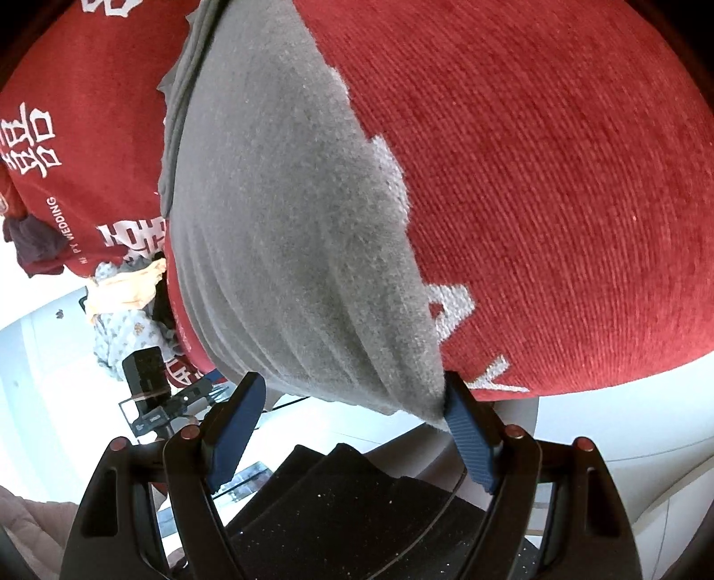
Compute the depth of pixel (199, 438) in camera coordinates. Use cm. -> Roughly 7.0cm
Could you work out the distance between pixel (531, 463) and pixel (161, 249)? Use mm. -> Roughly 1156mm
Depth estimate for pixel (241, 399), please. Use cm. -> Roughly 9.2cm
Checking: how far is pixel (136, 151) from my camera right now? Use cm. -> Roughly 38.3cm
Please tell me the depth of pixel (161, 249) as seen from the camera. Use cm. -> Roughly 87.2cm
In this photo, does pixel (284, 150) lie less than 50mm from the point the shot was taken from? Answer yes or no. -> No
